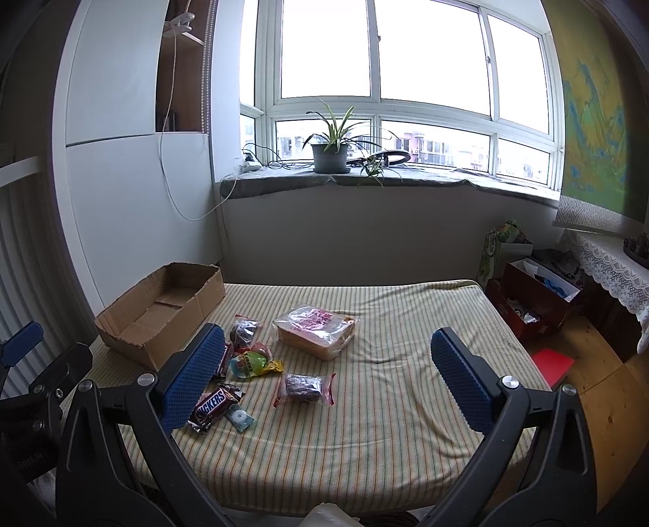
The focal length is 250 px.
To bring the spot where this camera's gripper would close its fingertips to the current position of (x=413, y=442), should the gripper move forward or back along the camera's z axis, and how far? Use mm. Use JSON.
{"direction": "forward", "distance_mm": 84}

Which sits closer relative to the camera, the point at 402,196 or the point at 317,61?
the point at 402,196

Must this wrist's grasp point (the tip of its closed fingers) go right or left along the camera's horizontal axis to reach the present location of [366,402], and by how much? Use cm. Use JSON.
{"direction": "right", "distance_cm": 5.1}

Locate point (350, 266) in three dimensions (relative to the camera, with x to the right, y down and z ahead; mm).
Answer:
(95, 41, 962)

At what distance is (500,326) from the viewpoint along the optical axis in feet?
1.20

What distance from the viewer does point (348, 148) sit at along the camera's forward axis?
901 mm

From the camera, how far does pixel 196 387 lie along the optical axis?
0.253 feet

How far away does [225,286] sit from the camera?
53.5 cm

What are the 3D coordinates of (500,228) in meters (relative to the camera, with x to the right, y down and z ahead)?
(0.717, -0.112, 0.839)

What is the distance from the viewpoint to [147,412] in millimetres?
47

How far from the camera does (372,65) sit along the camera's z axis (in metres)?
1.25

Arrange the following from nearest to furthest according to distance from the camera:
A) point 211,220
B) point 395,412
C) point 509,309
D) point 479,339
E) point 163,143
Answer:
point 395,412 → point 479,339 → point 163,143 → point 509,309 → point 211,220

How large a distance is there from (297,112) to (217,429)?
1.64 m

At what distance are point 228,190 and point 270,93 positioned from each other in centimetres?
93.4

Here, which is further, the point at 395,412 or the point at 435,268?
the point at 435,268

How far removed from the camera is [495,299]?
792 mm

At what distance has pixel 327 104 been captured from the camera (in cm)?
129.9

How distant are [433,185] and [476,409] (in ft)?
2.90

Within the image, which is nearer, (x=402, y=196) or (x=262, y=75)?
(x=402, y=196)

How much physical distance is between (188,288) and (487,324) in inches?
25.07

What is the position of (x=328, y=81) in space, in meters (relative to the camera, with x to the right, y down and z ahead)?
(0.021, -1.137, 1.339)

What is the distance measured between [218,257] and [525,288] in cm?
117.7

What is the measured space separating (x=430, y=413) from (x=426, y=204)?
756 mm

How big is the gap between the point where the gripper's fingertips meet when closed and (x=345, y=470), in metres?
0.20

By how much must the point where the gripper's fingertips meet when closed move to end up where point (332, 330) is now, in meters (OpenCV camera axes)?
(0.008, 0.071, 0.223)

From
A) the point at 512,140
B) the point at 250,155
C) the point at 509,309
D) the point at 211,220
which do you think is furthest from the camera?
the point at 512,140

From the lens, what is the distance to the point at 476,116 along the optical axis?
1.31 metres
